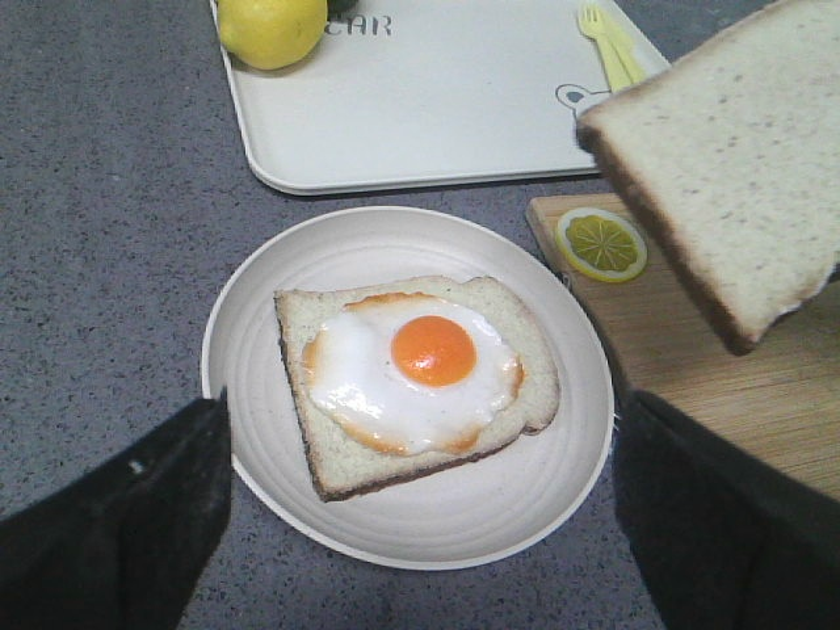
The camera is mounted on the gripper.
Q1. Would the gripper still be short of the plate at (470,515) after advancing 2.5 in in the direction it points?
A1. yes

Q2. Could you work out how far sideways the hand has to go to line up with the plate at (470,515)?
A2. Estimate: 1.0 in right.

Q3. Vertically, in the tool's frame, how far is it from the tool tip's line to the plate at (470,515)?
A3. Shift 5.0 in down to line up.

